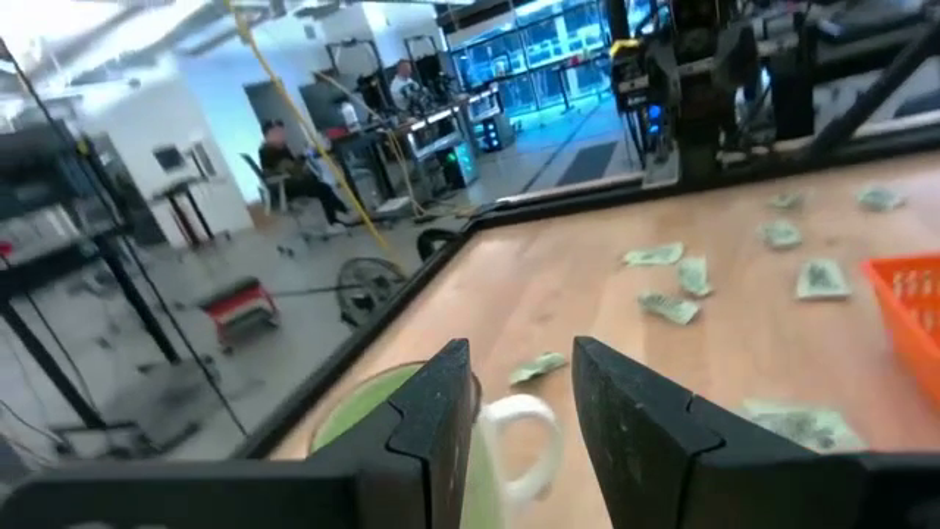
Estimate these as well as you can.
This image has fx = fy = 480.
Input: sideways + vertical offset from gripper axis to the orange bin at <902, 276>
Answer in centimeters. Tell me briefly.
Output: It's 26.5 cm to the right and 5.3 cm down.
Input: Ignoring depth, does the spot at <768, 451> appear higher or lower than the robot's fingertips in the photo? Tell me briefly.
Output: In the photo, the spot at <768, 451> appears lower than the robot's fingertips.
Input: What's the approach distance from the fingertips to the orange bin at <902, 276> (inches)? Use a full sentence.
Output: The approach-axis offset between the TCP and the orange bin at <902, 276> is 7.4 in.
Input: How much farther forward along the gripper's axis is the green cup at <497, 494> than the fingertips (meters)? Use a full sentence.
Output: Measured along the approach axis, the fingertips are short of the green cup at <497, 494> by 0.081 m.
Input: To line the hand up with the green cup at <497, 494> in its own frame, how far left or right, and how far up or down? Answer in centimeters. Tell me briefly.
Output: Go 0.1 cm to the right and 12.4 cm down.
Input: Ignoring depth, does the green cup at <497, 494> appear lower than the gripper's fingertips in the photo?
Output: Yes.
